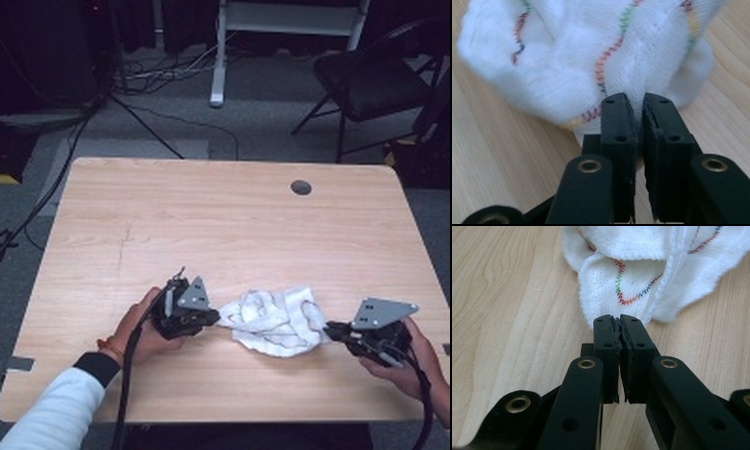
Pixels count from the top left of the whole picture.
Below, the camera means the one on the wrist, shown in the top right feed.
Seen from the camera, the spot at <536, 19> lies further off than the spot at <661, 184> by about 8.8 centimetres.
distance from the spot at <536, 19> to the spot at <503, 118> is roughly 5.9 centimetres
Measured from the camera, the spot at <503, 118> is 15.5 centimetres away.
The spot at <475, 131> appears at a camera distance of 15.0 centimetres.
